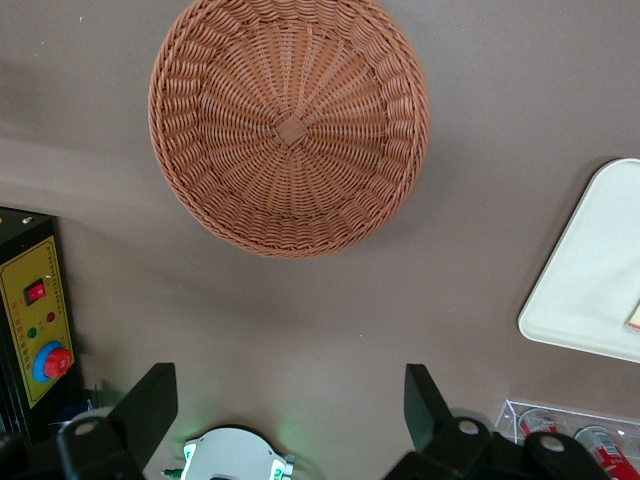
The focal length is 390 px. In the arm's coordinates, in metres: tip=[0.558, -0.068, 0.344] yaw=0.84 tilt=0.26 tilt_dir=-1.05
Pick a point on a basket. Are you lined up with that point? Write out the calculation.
Basket: at (288, 124)
Spot straight below the gripper: (333, 176)
Offset right in the image ~ -0.051 m
Offset up in the image ~ 0.062 m
Image right, in the arm's axes = (cos(yaw), sin(yaw)) = (cos(0.84), sin(0.84)) = (0.667, 0.745)
Image up, in the arm's axes = (-sin(yaw), cos(yaw)) = (-0.745, 0.667)
Move = offset right * image right + offset up * image up = -0.051 * (0.667, 0.745) + 0.062 * (-0.745, 0.667) = (-0.080, 0.003) m
Goal = tip + move = (0.558, -0.068) + (-0.080, 0.003) = (0.478, -0.065) m
Length of the move = sqrt((-0.080)**2 + 0.003**2) = 0.080 m
Lined up (within 0.02 m)? 0.080 >= 0.02, so no
